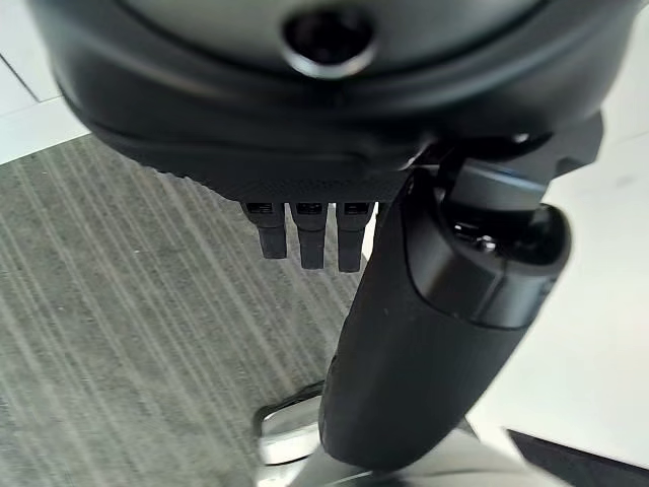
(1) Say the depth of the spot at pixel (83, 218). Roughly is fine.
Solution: roughly 538 mm
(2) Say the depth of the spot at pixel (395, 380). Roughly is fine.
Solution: roughly 67 mm
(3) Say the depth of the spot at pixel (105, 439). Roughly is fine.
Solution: roughly 471 mm
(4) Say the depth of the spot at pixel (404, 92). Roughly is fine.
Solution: roughly 46 mm
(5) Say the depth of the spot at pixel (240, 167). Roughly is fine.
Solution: roughly 60 mm
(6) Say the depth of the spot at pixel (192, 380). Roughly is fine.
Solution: roughly 517 mm
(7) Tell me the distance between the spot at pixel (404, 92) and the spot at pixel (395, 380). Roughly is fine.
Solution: roughly 56 mm
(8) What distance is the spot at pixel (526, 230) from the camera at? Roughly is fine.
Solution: roughly 56 mm
